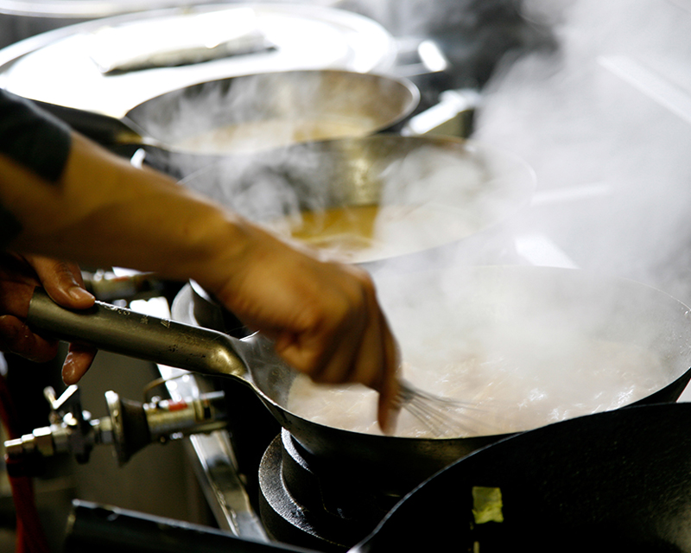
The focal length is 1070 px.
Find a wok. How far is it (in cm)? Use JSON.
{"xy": [248, 116], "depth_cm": 141.5}
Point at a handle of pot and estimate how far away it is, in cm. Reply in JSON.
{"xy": [139, 336], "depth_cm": 73.4}
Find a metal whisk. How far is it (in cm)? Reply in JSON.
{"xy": [442, 412], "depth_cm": 75.3}
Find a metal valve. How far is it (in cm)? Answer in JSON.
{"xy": [117, 425], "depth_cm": 85.1}
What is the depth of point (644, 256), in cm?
101.0
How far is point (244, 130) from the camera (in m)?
1.410
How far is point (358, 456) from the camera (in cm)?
66.7
